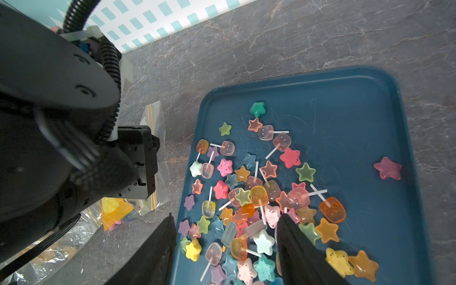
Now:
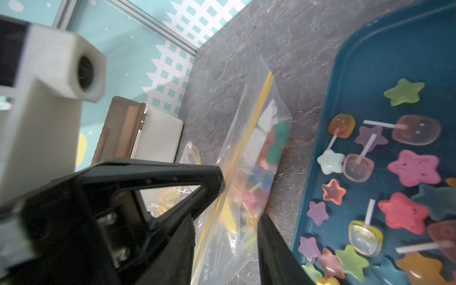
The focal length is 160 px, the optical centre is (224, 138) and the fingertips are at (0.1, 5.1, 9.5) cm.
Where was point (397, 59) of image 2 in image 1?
[224, 111]
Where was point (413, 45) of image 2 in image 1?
[229, 106]
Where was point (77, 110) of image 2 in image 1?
out of view
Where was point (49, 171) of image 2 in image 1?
out of view
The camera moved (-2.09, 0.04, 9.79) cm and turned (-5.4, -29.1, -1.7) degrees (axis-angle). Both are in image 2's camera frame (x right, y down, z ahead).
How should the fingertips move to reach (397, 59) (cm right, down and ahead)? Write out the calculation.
Same point in image 1: (224, 111)
Lens distortion: small
With the camera's turn undone = (224, 111) rotated by (5.4, 29.1, 1.7) degrees = (315, 91)
Disparity in x = 315 - 397 = -82 px
Pixels from centre = 315 - 224 = 91 px
Depth = (focal length * move right - pixels from centre * move ahead) / disparity = (160 * (-2.09) - 91 * 9.79) / (-82) = (-334.4 - 890.89) / (-82) = -1225.29 / (-82) = 14.9 cm
Right of the camera ≈ 16.2 cm
Down from the camera ≈ -6.8 cm
From the fingertips = (right, down, depth) - fingertips = (16.2, -6.8, 14.9) - (0.1, 5.1, 9.5) = (16.1, -11.9, 5.4) cm
If I closed now, would that point be between the fingertips? no
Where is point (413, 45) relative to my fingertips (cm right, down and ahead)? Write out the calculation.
Same point in image 1: (229, 106)
Lens distortion: small
With the camera's turn undone = (229, 106) rotated by (5.4, 29.1, 1.7) degrees = (323, 84)
Disparity in x = 323 - 413 = -90 px
Pixels from centre = 323 - 224 = 99 px
Depth = (focal length * move right - pixels from centre * move ahead) / disparity = (160 * (-2.09) - 99 * 9.79) / (-90) = (-334.4 - 969.21) / (-90) = -1303.61 / (-90) = 14.5 cm
Right of the camera ≈ 17.3 cm
Down from the camera ≈ -7.8 cm
From the fingertips = (right, down, depth) - fingertips = (17.3, -7.8, 14.5) - (0.1, 5.1, 9.5) = (17.2, -12.9, 5.0) cm
If I closed now, would that point be between the fingertips? no
